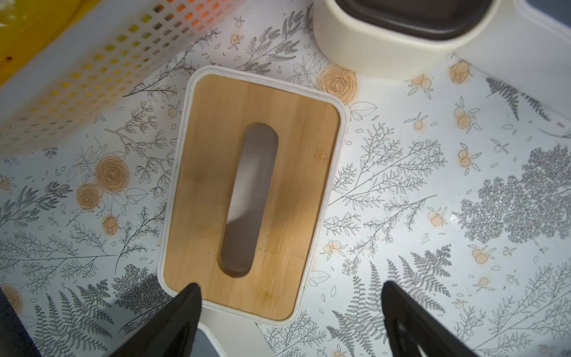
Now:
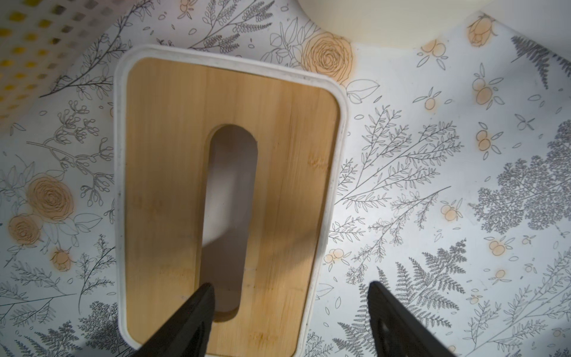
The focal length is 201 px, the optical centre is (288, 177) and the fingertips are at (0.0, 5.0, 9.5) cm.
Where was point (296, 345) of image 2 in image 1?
[293, 306]
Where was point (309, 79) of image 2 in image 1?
[319, 96]
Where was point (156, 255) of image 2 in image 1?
[194, 216]
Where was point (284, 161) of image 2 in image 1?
[297, 152]
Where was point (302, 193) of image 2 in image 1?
[308, 178]
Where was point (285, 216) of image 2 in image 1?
[294, 195]
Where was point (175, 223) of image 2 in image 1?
[213, 192]
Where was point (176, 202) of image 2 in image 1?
[216, 175]
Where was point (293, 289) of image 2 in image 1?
[295, 255]
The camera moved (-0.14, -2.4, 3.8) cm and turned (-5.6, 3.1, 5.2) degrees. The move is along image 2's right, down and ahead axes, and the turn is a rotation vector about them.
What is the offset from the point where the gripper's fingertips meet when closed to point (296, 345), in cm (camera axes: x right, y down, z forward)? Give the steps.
Match in image 1: (293, 306)
Lens distortion: small
With the camera's turn undone = (293, 306) rotated by (5.6, -3.1, -5.2) degrees = (292, 279)
Shift in y = 279 - 345 = -66 px
Pixels from centre = 279 - 177 = 102 px
Depth = (focal length * move down - pixels from centre * move ahead) / shift = (201 * (-2.4) - 102 * 3.8) / (-66) = (-482.4 - 387.6) / (-66) = -870 / (-66) = 13.2 cm
Right of the camera: about 0.5 cm
Down from the camera: about 10.4 cm
From the fingertips = (right, down, depth) - fingertips = (0.5, 10.4, 13.2) - (0.0, 5.0, 9.5) = (0.5, 5.4, 3.7) cm
Would the fingertips close on that exact spot? no
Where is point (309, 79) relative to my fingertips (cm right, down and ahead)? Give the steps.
Match in image 1: (319, 96)
Lens distortion: small
With the camera's turn undone = (319, 96) rotated by (5.6, -3.1, -5.2) degrees = (300, 71)
Shift in x = 300 - 309 = -9 px, too small to triangulate
Depth: about 10.2 cm
Right of the camera: about 1.1 cm
Down from the camera: about -4.6 cm
From the fingertips = (right, down, depth) - fingertips = (1.1, -4.6, 10.2) - (0.0, 5.0, 9.5) = (1.1, -9.6, 0.7) cm
Would the fingertips close on that exact spot? no
